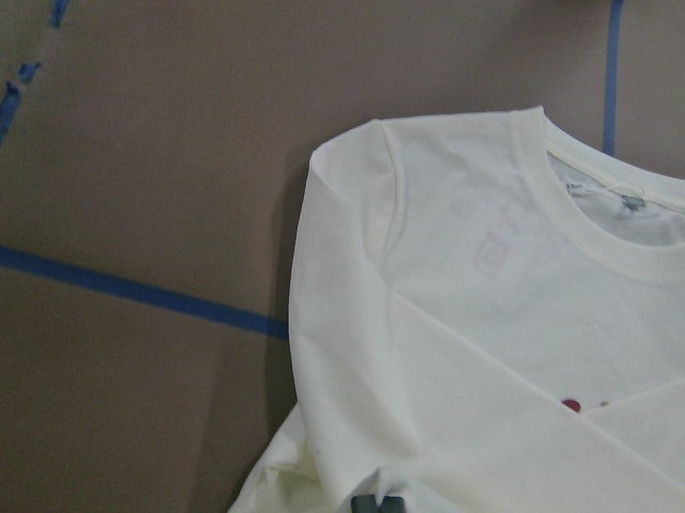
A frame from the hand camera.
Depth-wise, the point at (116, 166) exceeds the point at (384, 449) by 4.8 centimeters.
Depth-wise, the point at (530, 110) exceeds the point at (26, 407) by 12.5 centimeters.
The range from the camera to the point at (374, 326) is 27.7 centimeters.
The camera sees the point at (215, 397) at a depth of 27.1 centimeters.
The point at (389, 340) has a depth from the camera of 28.9 centimeters.
